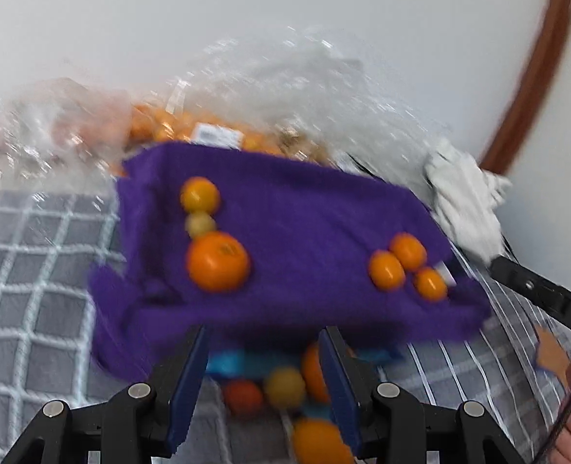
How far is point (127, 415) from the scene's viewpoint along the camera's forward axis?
56 mm

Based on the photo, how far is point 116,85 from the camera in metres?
0.345

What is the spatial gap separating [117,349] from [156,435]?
3.97 inches

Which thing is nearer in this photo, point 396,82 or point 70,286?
point 70,286

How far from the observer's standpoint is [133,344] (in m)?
0.134

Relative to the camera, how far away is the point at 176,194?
0.262m

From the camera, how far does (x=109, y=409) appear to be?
0.186ft

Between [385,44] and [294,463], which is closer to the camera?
[294,463]

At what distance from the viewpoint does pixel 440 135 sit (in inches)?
21.66

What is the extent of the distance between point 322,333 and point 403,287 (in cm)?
20.3

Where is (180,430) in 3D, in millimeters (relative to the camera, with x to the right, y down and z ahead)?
(-27, 53, 63)

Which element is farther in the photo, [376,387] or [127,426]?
[376,387]

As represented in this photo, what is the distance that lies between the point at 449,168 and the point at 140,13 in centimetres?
52.4

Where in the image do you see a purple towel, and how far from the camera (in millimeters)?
[292,231], 289 millimeters

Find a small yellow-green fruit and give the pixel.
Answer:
(200, 224)

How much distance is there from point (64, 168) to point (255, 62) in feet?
0.901

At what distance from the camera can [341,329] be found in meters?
0.187

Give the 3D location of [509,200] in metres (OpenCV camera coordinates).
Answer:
(0.549, -0.090, 0.578)

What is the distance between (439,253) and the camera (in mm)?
320
